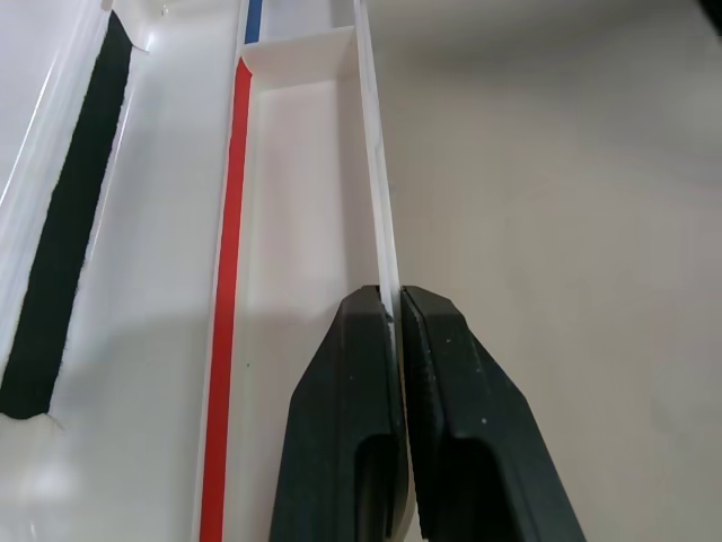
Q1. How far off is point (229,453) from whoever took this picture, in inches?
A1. 3.7 in

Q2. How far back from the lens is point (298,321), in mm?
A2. 111 mm

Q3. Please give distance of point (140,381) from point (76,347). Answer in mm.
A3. 21 mm

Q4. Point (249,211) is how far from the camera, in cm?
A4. 12.7 cm

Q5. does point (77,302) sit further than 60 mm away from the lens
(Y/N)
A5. Y

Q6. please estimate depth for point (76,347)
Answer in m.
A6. 0.110 m

